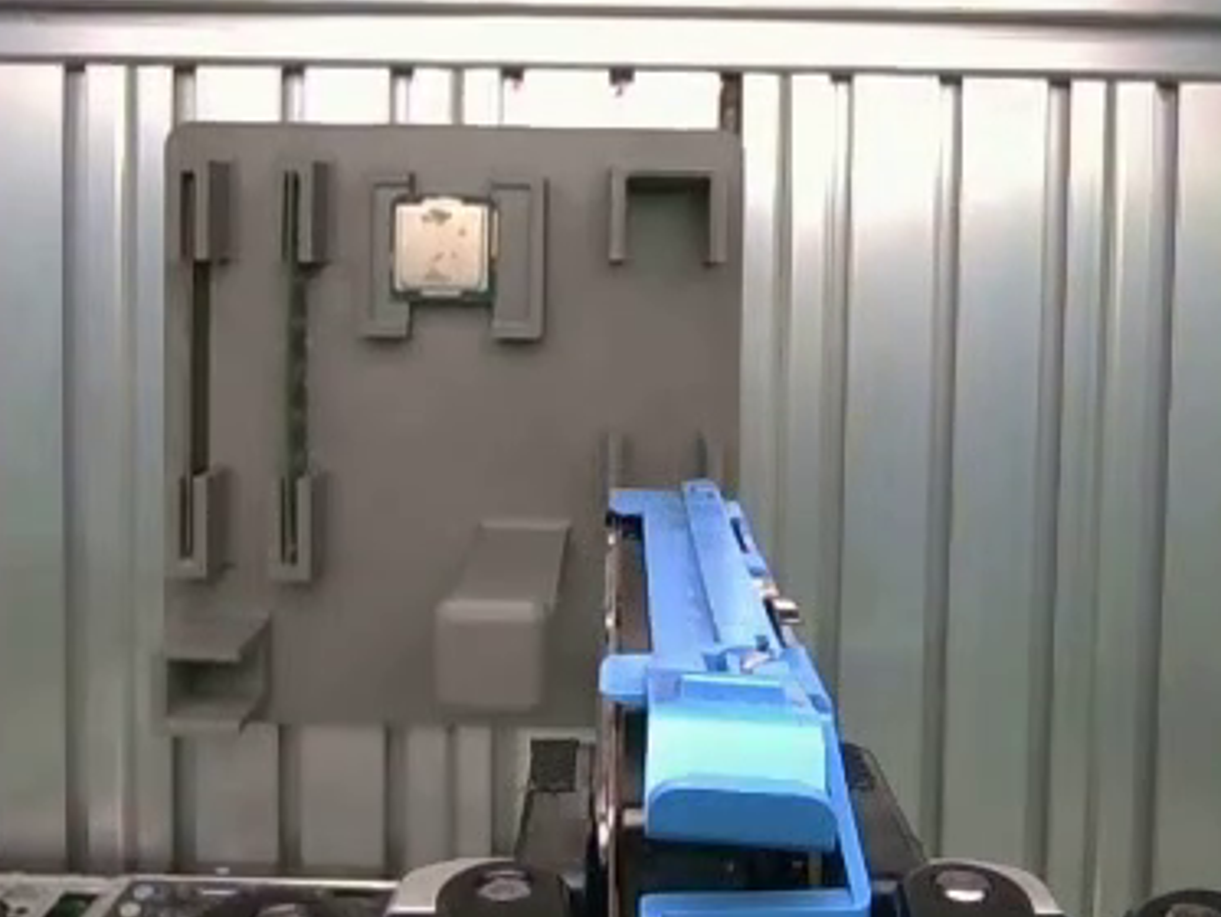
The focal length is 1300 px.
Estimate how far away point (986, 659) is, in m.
0.481
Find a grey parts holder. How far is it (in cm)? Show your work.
Position in the image: (450, 332)
Edge pixels: (169, 428), (735, 432)
Span in the image = sqrt((735 - 169)^2 + (432 - 428)^2) = 566 px
Real span ≈ 20.4 cm
Distance from the camera = focal length * real span / span in the image = 1300 * 20.4 / 566 = 46.9 cm
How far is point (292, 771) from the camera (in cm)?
48.3
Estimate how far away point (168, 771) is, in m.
0.482
